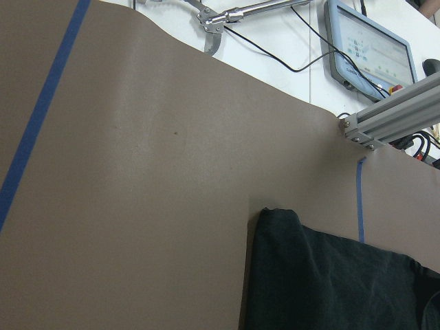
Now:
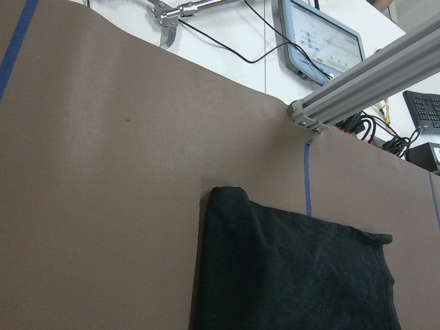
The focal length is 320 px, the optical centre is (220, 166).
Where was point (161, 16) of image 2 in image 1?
[207, 22]
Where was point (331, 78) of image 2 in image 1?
[379, 89]
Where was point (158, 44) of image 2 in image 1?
[203, 51]
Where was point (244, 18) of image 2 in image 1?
[289, 24]
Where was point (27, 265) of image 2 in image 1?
[67, 292]
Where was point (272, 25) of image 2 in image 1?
[318, 32]
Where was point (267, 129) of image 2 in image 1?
[318, 145]
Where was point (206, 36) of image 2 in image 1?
[250, 43]
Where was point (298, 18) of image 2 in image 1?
[345, 25]
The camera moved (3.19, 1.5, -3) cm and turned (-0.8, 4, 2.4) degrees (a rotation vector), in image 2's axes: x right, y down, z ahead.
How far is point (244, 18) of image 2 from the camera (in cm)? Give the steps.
Match in image 1: (289, 24)
Lens distortion: small
Corrected for the turn = (289, 24) rotated by (0.8, -4, -2.4) degrees = (260, 18)
Shift in x = 260 - 244 = 16 px
Pixels from centre = 260 - 220 = 40 px
Depth = (focal length * move right - pixels from centre * move ahead) / shift = (320 * 3.19 - 40 * (-3)) / 16 = (1020.8 - (-120)) / 16 = 1140.8 / 16 = 71.3 cm
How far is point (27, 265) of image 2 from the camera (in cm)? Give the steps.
Match in image 1: (67, 292)
Lens distortion: small
Corrected for the turn = (67, 292) rotated by (0.8, -4, -2.4) degrees = (45, 298)
Shift in y = 298 - 265 = 33 px
Pixels from centre = 298 - 166 = 132 px
Depth = (focal length * move down - pixels from centre * move ahead) / shift = (320 * 1.5 - 132 * (-3)) / 33 = (480 - (-396)) / 33 = 876 / 33 = 26.5 cm
